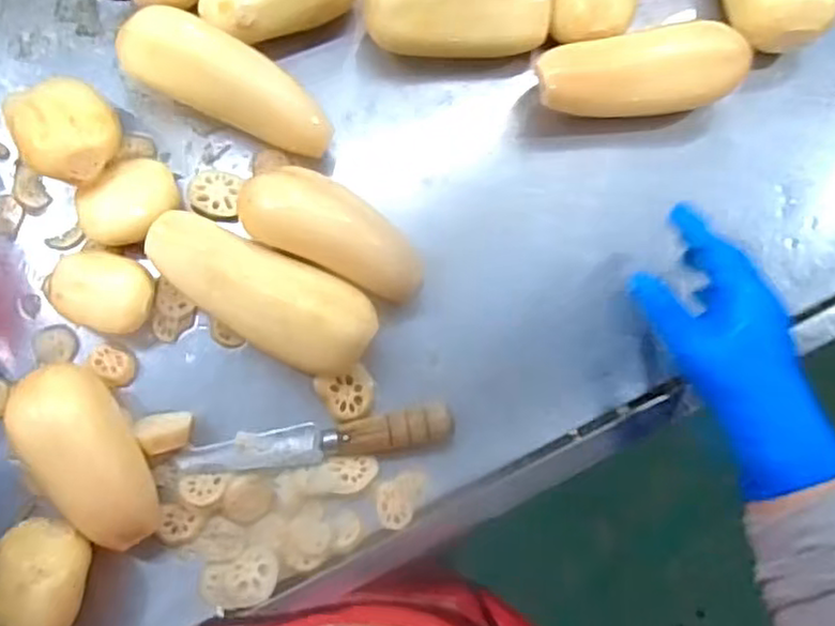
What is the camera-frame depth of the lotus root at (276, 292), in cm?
53.5
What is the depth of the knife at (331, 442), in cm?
52.2
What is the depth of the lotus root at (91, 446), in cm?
50.8
